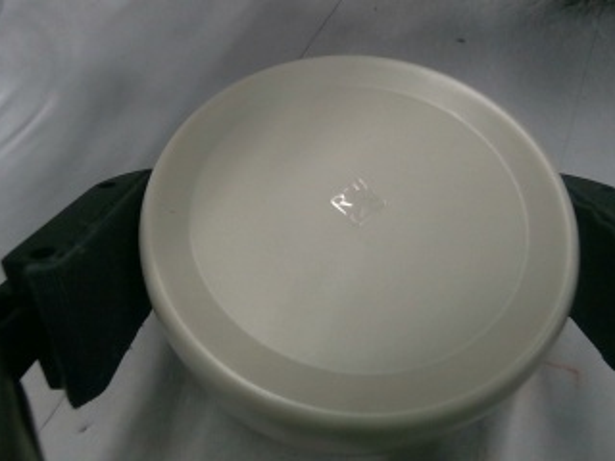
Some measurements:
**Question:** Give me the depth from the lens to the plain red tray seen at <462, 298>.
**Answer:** plain red tray not found

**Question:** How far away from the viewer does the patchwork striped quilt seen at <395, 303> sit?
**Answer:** can't see any patchwork striped quilt

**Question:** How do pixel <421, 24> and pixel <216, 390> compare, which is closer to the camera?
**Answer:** pixel <216, 390>

